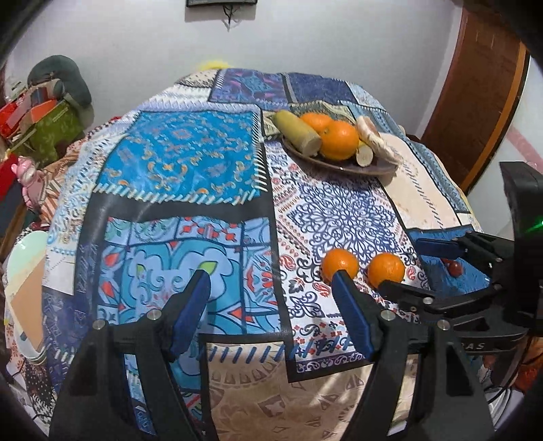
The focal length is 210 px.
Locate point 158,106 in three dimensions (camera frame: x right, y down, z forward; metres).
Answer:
(-0.241, -0.240, 0.349)

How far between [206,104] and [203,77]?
5.35 inches

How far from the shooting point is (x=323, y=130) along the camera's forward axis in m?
0.272

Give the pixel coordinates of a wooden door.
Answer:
(475,101)

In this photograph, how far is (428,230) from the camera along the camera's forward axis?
23.3cm

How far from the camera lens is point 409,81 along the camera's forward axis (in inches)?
49.39

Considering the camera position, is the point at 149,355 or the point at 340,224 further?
the point at 340,224

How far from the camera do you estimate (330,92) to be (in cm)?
50.0

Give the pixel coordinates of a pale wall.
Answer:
(135, 40)

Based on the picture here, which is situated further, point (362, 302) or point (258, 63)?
point (258, 63)

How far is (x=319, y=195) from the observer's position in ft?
0.808

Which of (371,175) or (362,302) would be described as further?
(371,175)

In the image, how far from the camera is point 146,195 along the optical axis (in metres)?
0.210

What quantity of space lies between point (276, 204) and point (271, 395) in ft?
0.582

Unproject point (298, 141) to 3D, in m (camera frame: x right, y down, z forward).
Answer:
(0.035, -0.102, 0.260)

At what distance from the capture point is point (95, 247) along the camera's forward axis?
16.0cm

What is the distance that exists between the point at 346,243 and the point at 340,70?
4.923 feet

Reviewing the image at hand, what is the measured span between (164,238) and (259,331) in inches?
4.79

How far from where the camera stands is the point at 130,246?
0.592 ft
